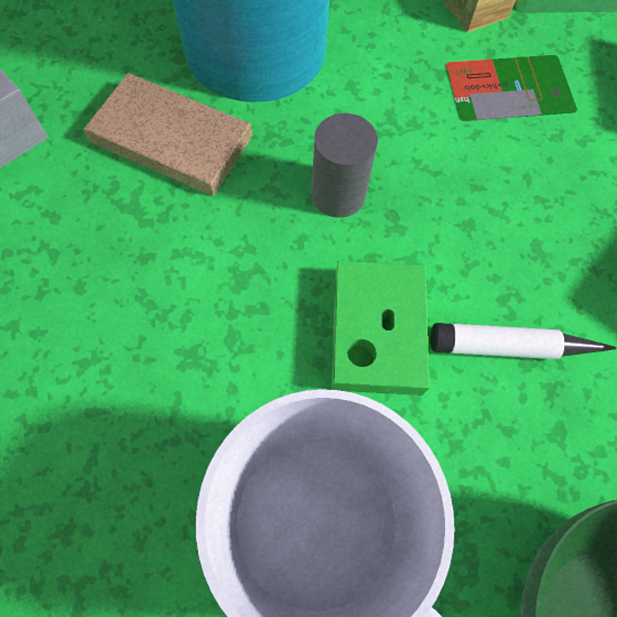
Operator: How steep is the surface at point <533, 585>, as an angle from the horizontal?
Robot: 86°
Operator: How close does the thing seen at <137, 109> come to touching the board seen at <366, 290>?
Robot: 10 cm
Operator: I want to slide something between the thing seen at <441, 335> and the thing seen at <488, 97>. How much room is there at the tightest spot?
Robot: 16 cm
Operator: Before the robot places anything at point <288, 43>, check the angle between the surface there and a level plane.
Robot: 90°
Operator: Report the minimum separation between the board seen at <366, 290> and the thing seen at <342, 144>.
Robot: 4 cm
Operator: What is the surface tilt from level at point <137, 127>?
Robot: 0°
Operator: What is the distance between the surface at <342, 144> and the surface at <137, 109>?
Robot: 15 cm
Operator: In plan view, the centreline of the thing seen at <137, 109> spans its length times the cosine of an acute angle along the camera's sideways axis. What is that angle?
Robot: 26°
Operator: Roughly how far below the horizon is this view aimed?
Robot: 68°
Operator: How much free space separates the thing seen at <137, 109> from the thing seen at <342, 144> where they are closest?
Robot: 5 cm
